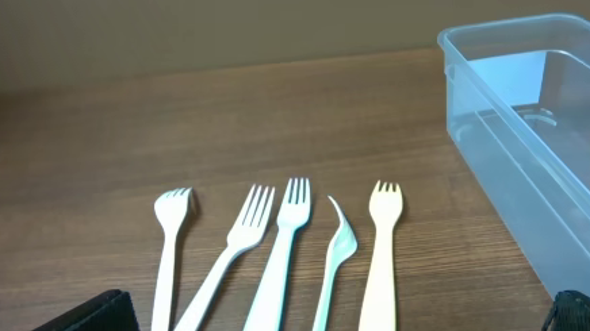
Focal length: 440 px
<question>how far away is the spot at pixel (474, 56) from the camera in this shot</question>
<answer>Around 38.8 centimeters.</answer>
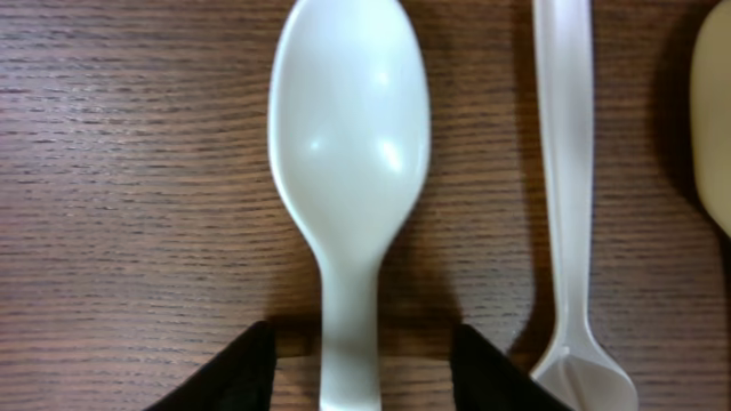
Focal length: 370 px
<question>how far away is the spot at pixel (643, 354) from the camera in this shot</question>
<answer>Around 9.9 centimeters.</answer>
